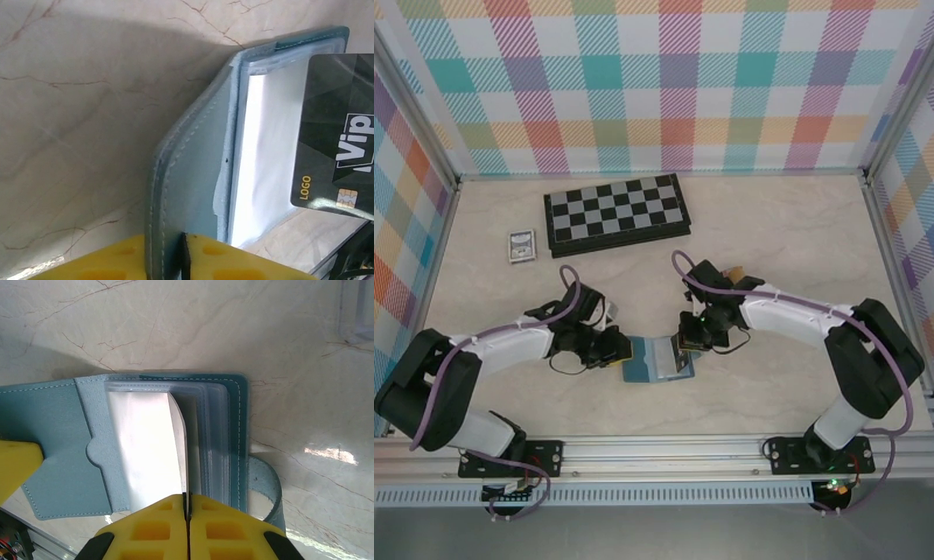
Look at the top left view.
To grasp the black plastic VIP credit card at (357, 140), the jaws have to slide right.
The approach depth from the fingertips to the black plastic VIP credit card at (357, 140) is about 6.3 centimetres.
